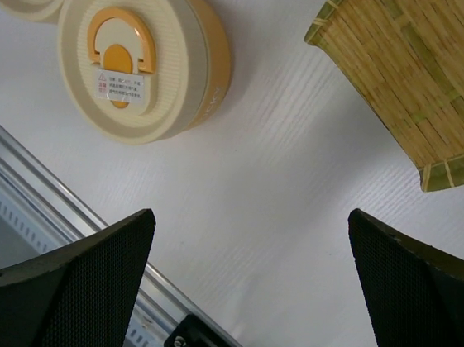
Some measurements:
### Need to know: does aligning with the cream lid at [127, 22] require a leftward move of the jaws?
yes

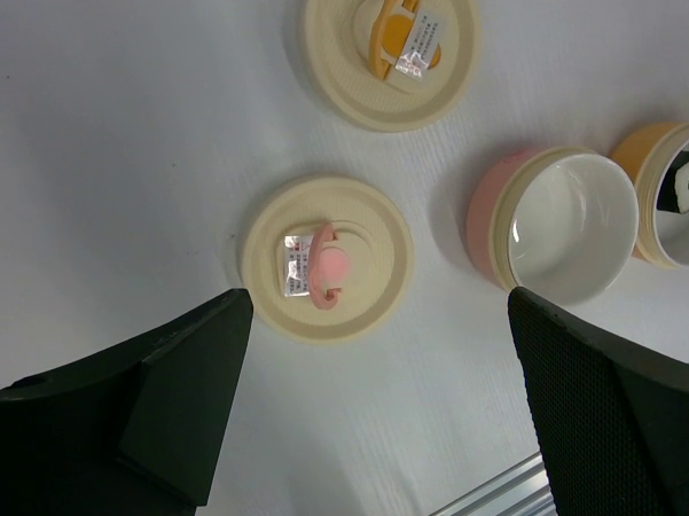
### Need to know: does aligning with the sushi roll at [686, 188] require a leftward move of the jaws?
no

